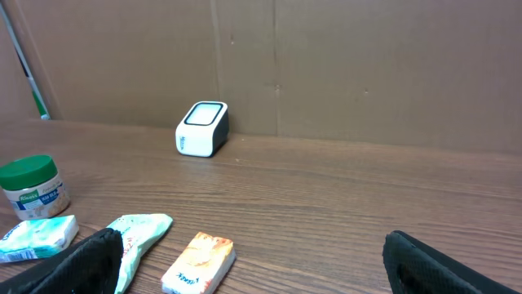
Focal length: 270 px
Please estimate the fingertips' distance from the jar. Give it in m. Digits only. 0.425
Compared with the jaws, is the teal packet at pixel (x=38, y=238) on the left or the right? left
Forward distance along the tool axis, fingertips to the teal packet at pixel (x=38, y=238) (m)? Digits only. 0.178
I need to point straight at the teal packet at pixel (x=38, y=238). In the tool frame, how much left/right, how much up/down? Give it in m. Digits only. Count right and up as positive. (-0.278, -0.171)
